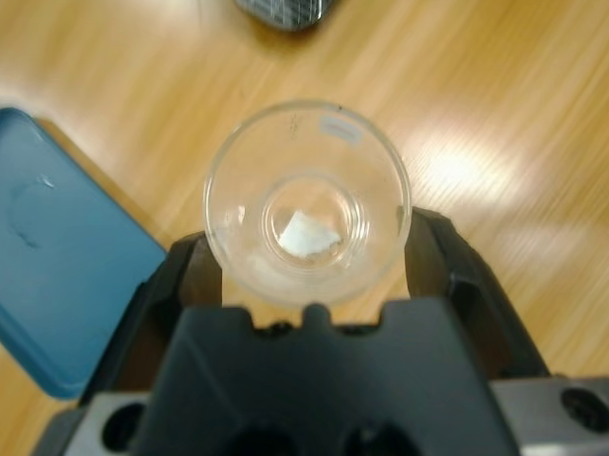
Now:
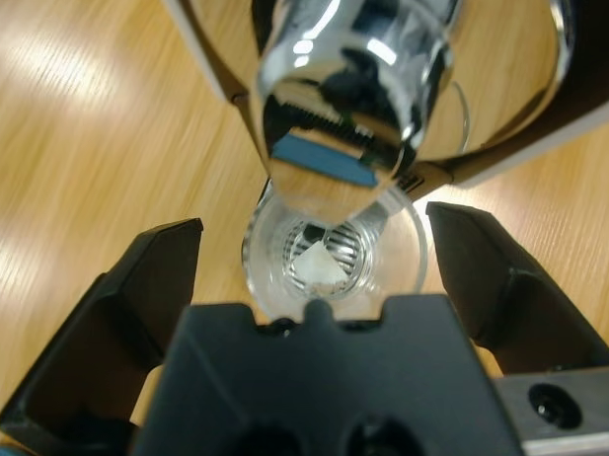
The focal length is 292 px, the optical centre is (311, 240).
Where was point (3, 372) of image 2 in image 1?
[36, 61]
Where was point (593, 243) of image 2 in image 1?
[570, 57]
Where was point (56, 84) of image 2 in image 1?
out of view
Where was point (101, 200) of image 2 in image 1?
out of view
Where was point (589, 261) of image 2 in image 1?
[561, 72]
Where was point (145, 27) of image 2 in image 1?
out of view
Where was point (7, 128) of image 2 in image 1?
out of view
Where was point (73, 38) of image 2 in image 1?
out of view
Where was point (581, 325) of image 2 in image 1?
on the gripper
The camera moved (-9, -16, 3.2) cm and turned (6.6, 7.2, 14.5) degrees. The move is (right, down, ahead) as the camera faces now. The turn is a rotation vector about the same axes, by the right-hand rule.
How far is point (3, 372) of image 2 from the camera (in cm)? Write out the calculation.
In image 1: (36, 61)
Lens distortion: too large to triangulate
Estimated depth ≈ 20.4 cm
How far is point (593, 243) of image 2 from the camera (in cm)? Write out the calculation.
In image 1: (570, 57)
Lens distortion: too large to triangulate
Estimated depth ≈ 22.7 cm
